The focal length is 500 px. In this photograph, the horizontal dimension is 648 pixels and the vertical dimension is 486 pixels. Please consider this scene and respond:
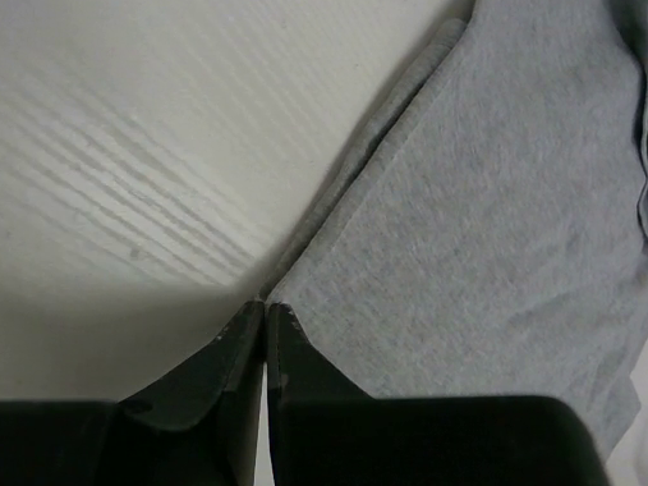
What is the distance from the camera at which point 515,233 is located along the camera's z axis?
0.872 feet

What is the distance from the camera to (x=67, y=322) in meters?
0.114

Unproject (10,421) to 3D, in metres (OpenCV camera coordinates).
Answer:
(-0.021, 0.012, 0.030)

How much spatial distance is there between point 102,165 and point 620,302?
0.431 meters

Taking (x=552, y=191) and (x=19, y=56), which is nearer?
(x=19, y=56)

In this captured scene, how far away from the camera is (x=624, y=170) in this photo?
36.1 centimetres

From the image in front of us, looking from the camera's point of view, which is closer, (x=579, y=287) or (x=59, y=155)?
(x=59, y=155)

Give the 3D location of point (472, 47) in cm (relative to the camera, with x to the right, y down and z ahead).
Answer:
(6.0, -8.0, 21.1)

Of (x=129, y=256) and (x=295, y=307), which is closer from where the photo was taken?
(x=129, y=256)

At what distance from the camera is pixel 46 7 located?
0.102m

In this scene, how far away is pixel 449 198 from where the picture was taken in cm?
21.8

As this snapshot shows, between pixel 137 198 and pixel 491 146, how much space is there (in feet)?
0.558

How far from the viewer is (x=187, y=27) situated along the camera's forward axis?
0.126 m

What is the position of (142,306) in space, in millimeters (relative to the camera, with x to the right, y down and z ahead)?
(-48, 17, 127)

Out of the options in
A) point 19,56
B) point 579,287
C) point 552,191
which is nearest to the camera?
point 19,56

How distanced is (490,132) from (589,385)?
0.277 m

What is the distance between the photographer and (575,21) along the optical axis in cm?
27.6

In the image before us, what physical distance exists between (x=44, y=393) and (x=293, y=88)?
0.109 meters

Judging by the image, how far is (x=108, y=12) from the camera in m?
0.111

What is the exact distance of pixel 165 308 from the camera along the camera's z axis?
0.132m

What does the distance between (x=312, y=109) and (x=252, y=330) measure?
0.252ft

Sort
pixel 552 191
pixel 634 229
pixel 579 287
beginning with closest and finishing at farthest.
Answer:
pixel 552 191
pixel 579 287
pixel 634 229

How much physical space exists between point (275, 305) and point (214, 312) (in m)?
0.020
